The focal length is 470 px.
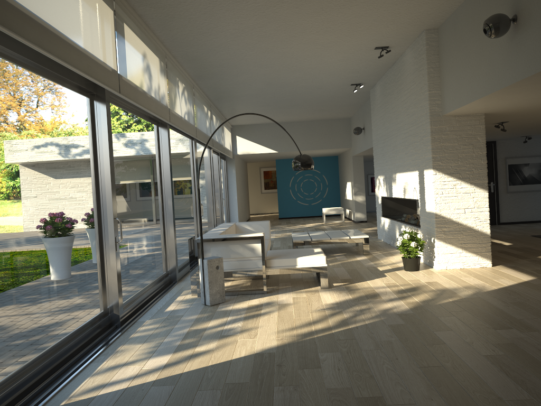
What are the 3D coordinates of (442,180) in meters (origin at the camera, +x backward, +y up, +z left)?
(-5.95, 0.21, -2.19)

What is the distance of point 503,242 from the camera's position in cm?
801

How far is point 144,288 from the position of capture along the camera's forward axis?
5.12 metres

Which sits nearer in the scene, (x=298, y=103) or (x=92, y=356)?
(x=92, y=356)

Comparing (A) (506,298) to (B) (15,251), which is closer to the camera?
(B) (15,251)

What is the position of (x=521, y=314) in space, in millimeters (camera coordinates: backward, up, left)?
(-3886, -973, -2084)

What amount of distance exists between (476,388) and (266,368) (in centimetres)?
125

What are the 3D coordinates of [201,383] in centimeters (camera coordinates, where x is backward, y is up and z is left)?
(-286, -114, 42)

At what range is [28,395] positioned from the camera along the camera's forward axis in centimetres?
281

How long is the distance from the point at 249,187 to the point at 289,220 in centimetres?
519

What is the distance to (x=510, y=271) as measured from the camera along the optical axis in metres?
5.63

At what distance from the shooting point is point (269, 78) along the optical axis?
26.5ft

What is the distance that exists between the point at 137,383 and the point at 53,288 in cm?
97

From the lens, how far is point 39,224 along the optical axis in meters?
3.20

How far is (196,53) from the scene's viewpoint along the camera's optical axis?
636cm

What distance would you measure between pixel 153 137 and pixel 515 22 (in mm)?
4083

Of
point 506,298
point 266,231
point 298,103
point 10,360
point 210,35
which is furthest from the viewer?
point 298,103

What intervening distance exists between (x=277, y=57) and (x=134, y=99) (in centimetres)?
280

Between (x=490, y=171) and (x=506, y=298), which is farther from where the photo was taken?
(x=490, y=171)

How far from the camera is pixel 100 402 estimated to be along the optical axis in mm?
2681

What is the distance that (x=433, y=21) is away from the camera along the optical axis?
5651 millimetres

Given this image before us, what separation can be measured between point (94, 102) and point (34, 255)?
1.64 m

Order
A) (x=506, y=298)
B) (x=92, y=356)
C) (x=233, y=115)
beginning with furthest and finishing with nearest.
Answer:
(x=233, y=115), (x=506, y=298), (x=92, y=356)
